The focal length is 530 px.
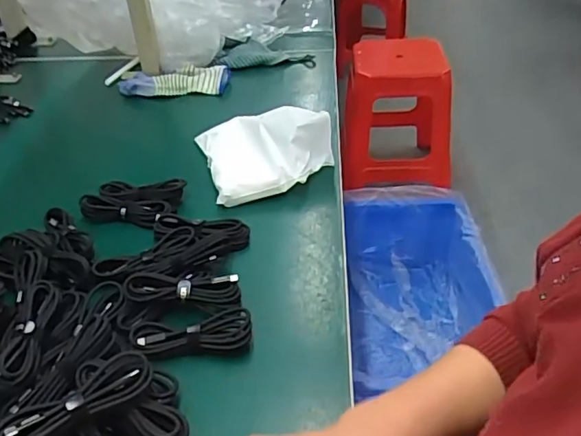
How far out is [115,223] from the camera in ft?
2.134

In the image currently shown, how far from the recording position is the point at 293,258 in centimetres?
58.7

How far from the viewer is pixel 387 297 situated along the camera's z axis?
1.542m

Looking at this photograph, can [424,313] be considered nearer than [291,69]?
No

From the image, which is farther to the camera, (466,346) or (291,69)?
(291,69)

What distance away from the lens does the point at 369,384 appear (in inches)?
40.47

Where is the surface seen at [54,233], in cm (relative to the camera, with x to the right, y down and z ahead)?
(-27.0, 1.8, 60.3)

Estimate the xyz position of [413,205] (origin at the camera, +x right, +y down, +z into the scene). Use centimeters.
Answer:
(36.3, -3.5, 155.1)

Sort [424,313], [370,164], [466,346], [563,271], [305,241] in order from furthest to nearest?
1. [370,164]
2. [424,313]
3. [305,241]
4. [466,346]
5. [563,271]

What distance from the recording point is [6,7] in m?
1.061

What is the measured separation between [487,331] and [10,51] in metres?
1.046

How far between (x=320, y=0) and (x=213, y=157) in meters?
0.755

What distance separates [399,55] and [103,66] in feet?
3.815

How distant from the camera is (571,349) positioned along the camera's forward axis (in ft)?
0.793

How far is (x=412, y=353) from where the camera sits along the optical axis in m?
1.384

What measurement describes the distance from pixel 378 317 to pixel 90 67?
968mm

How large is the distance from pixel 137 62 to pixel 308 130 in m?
0.457

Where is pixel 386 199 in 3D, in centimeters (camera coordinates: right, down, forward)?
(27.5, -5.4, 151.1)

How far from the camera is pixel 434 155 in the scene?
1933 millimetres

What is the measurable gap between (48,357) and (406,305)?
119.1 cm

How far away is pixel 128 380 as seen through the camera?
407mm

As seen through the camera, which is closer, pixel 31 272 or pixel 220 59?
pixel 31 272

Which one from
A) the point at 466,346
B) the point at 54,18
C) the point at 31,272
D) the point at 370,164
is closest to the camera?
the point at 466,346
